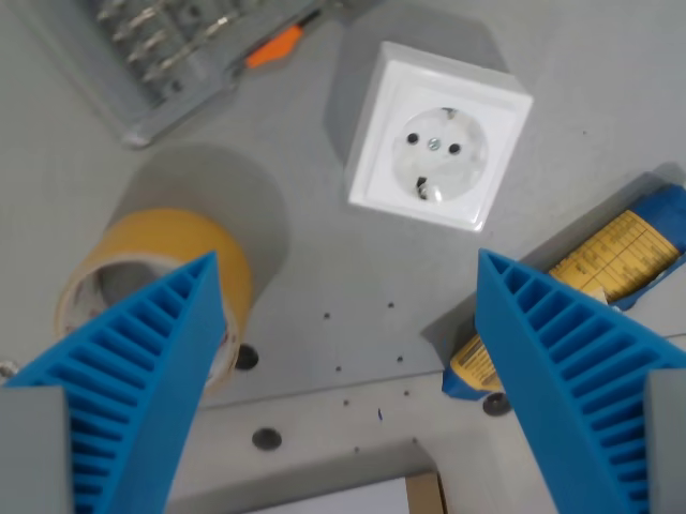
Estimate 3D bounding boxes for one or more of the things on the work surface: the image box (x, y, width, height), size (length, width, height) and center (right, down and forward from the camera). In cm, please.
1. white power socket: [346, 43, 187, 188]; [6.2, 6.2, 5.1]; [3.8, -5.5, 28.7] cm

